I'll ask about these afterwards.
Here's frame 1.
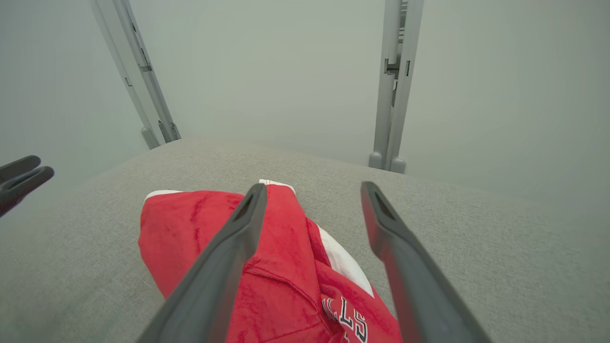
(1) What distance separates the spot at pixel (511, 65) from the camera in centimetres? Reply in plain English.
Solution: 47.2cm, roughly.
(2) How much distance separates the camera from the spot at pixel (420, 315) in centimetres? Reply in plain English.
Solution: Close to 5.8cm.
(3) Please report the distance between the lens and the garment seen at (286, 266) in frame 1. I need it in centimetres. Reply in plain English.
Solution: Maybe 21.6cm.
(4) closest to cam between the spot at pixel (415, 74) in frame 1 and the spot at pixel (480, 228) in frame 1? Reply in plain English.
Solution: Looks like the spot at pixel (480, 228) in frame 1.
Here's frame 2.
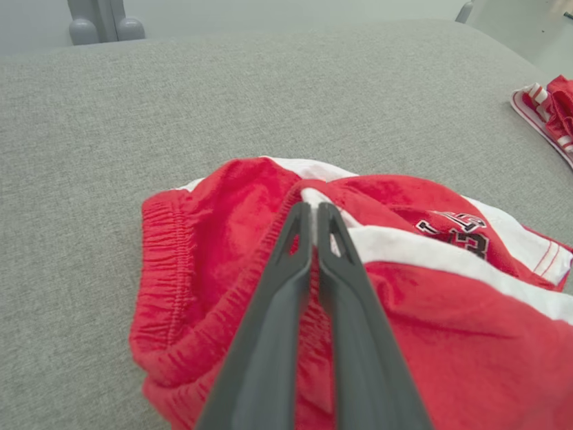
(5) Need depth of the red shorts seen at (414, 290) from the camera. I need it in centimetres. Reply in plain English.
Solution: Close to 11.1cm.
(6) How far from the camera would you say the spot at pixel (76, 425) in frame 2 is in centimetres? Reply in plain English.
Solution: 14.2cm, roughly.
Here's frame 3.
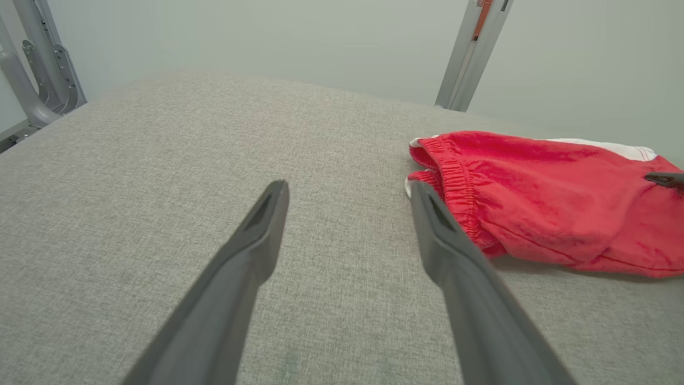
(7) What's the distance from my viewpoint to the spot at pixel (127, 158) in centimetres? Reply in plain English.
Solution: That's 26.1cm.
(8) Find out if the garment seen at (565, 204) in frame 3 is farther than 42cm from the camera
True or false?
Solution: false
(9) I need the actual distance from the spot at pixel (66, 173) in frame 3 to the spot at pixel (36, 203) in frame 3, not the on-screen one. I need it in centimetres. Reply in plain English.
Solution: Straight line: 3.6cm.
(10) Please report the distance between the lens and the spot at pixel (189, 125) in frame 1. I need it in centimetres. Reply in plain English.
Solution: Its depth is about 113.6cm.
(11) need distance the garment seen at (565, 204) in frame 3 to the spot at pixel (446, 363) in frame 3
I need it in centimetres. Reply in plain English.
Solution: Estimated: 13.3cm.
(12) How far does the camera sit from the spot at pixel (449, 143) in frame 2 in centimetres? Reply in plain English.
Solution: Maybe 29.0cm.
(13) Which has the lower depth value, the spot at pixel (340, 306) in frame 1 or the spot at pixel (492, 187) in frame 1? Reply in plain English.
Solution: The spot at pixel (340, 306) in frame 1 is the nearer one.
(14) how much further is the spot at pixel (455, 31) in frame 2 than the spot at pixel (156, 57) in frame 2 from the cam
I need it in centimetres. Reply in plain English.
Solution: Something like 18.3cm.
